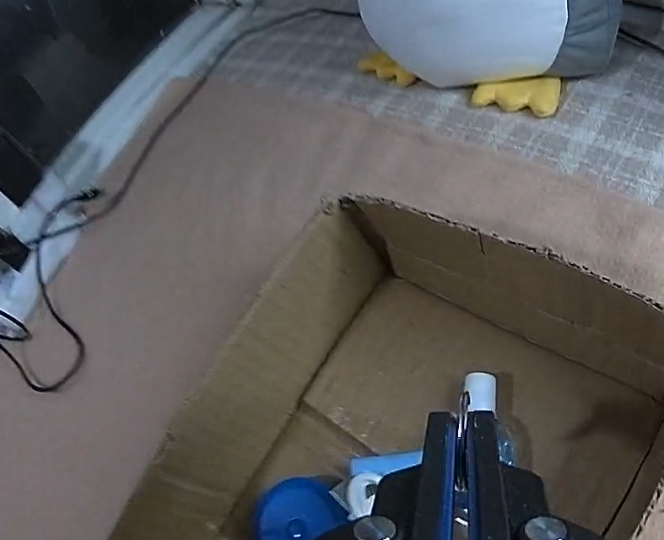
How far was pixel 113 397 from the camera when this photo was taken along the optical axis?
33.4 cm

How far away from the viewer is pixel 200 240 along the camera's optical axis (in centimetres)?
36.5

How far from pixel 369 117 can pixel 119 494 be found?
0.298m

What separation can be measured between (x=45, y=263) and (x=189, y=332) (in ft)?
0.758

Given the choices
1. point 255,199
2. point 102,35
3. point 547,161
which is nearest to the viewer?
point 547,161

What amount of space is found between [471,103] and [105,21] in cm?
43.7

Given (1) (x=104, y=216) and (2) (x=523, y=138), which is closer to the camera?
(2) (x=523, y=138)

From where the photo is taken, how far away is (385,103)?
13.79 inches

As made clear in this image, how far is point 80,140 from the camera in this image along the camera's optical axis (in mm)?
523

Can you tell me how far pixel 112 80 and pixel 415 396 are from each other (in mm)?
516

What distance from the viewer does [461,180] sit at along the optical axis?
283 millimetres

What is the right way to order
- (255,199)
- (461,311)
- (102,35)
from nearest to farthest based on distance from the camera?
(461,311)
(255,199)
(102,35)

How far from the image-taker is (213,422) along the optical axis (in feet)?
0.731

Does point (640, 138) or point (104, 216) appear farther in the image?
point (104, 216)

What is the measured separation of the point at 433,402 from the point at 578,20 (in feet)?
0.728

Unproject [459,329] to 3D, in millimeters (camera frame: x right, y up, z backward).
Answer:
(58, -27, -232)

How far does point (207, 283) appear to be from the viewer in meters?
0.339

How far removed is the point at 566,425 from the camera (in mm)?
186

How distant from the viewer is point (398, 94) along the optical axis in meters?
0.350

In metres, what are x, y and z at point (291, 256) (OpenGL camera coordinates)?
(-0.018, 0.006, -0.225)

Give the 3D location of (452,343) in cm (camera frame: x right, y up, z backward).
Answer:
(5.4, -3.4, -23.0)

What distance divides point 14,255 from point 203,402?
0.344m

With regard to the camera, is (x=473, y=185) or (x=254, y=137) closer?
(x=473, y=185)
